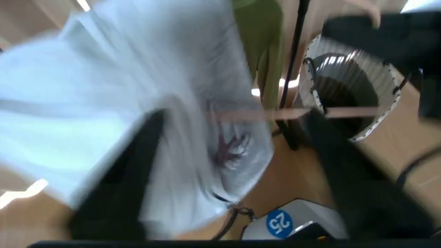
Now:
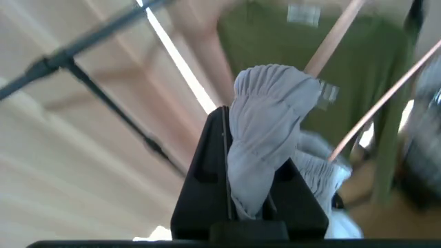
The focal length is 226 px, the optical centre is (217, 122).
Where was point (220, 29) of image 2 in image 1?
out of view
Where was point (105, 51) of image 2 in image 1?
out of view
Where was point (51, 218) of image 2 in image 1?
out of view
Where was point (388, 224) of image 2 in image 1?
[274, 159]
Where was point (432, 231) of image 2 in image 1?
[299, 163]
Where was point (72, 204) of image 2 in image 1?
out of view
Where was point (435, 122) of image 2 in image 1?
[311, 83]
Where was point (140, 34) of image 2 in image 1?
out of view
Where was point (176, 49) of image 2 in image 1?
out of view
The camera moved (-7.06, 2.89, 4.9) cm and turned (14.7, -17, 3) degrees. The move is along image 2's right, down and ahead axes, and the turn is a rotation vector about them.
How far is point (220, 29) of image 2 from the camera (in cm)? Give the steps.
Same point in image 1: out of view, so can't triangulate
Depth by eye ≈ 58.7 cm
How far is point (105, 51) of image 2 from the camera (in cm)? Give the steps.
Same point in image 1: out of view, so can't triangulate
Depth by eye ≈ 60.3 cm
